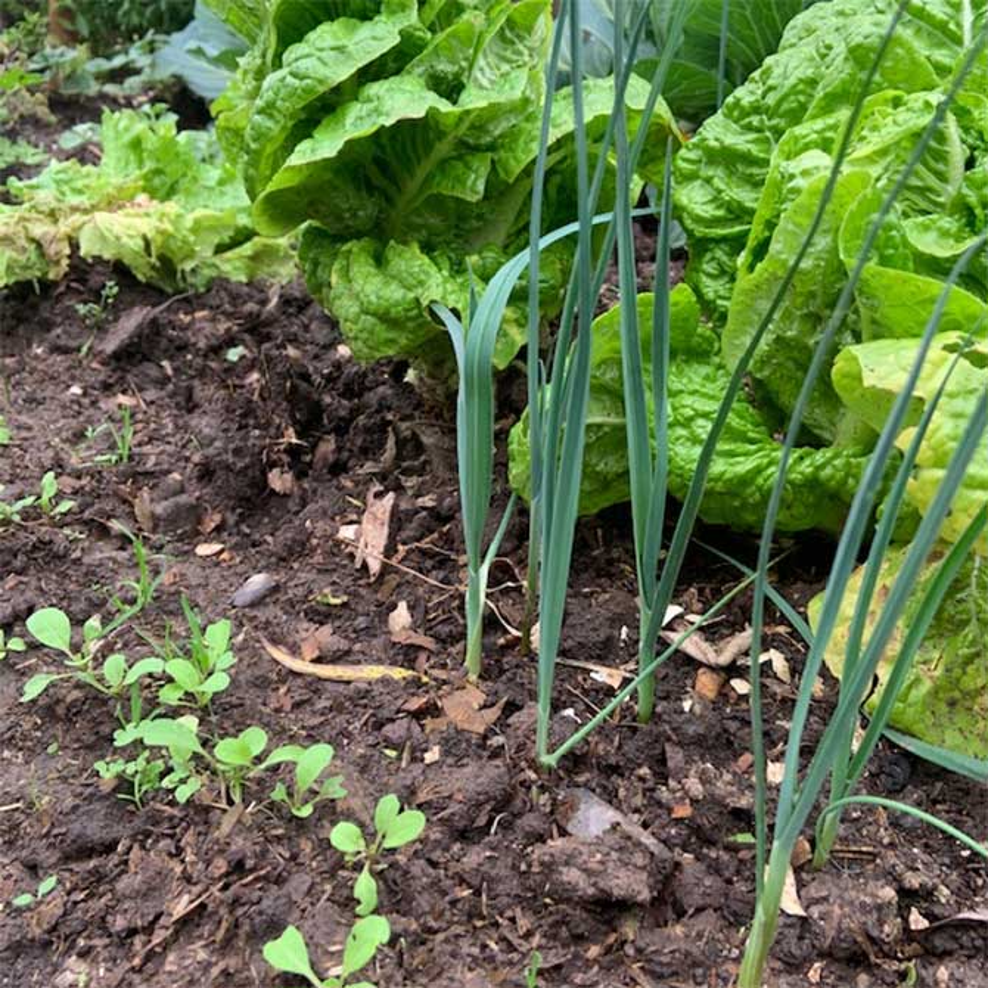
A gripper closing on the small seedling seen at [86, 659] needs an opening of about 6 centimeters.
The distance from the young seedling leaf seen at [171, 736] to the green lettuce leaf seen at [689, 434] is 28 centimeters.
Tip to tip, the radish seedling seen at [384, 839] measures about 5 centimeters.
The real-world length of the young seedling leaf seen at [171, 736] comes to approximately 3 centimeters.
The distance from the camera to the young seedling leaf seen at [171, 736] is 70 centimeters.
